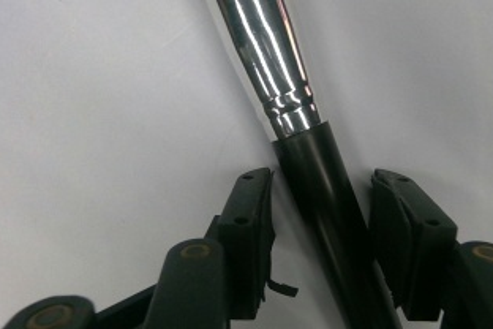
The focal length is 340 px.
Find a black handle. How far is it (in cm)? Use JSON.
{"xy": [308, 154], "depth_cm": 8.6}
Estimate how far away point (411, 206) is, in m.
0.07
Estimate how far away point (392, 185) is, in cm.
8.3
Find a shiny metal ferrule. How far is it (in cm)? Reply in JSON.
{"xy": [256, 19], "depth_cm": 8.0}
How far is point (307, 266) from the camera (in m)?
0.11
